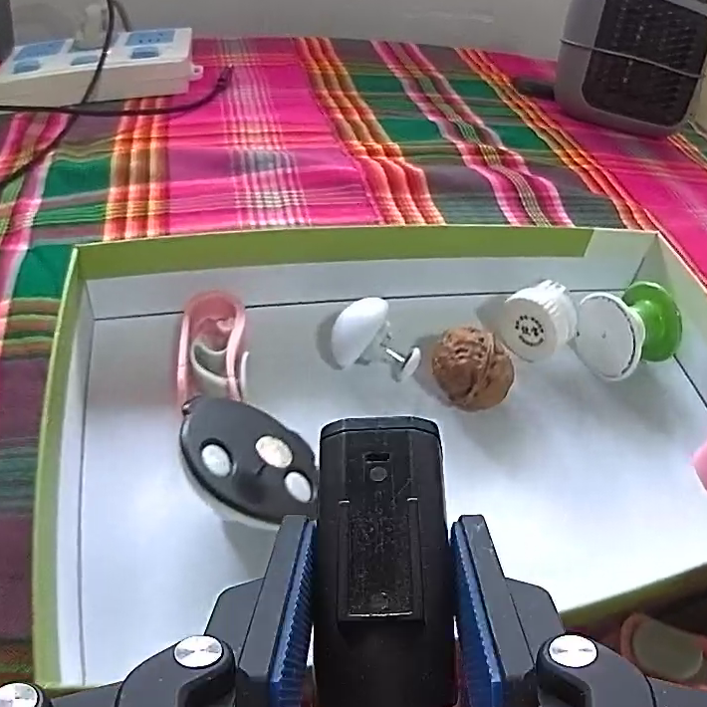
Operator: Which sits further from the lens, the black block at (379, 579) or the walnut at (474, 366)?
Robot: the walnut
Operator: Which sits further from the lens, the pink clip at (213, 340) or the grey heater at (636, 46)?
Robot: the grey heater
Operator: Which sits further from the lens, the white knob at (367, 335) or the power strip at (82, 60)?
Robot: the power strip
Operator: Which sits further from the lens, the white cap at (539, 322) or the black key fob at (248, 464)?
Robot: the white cap
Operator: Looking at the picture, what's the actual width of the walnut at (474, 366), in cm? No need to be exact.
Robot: 3 cm
